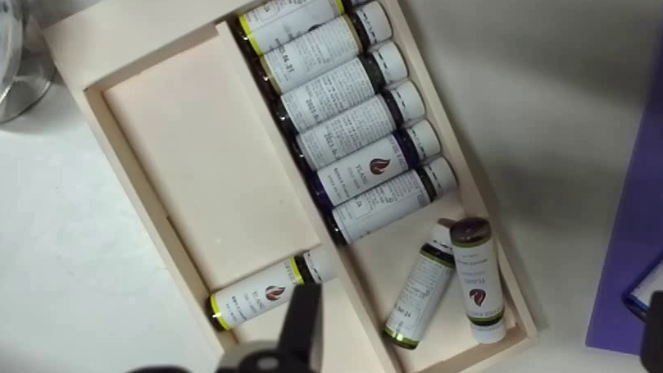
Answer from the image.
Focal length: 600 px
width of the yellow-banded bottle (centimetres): 2.3
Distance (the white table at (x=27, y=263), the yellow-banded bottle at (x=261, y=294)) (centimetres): 14.7
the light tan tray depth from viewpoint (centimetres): 36.0
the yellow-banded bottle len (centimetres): 7.4
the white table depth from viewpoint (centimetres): 36.8
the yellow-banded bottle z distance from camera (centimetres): 35.5
